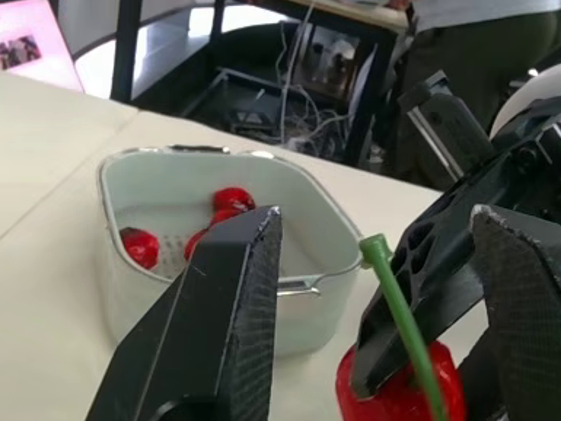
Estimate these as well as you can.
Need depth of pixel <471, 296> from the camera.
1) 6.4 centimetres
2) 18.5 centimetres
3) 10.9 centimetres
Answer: 3
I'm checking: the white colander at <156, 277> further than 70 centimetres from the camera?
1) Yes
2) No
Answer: 2
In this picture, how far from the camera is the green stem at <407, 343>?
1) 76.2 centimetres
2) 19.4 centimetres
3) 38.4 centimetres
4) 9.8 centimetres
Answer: 4
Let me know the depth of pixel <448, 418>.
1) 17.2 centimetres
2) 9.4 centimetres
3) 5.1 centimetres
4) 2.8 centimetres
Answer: 2
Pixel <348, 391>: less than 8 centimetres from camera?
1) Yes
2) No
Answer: 2
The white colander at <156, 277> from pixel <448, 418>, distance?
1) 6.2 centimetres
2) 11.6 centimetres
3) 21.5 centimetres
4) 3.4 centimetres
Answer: 3
